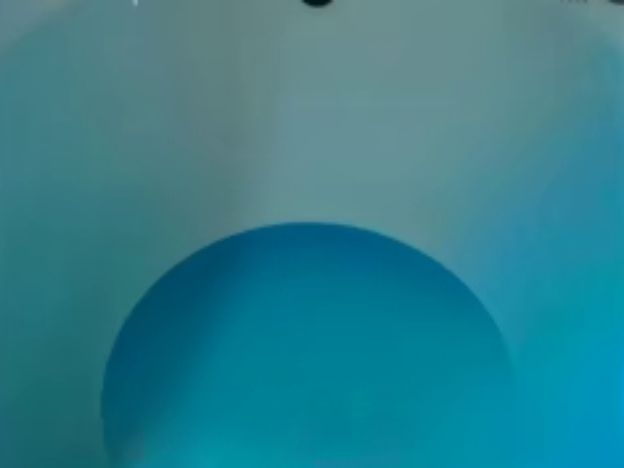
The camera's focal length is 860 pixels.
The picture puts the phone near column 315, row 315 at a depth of 8.0 centimeters.
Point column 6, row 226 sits 7.8 centimeters from the camera.
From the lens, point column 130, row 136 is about 7.6 centimeters away.
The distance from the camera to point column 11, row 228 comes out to 7.8 centimeters.
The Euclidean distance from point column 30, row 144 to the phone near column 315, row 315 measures 3.0 centimeters.
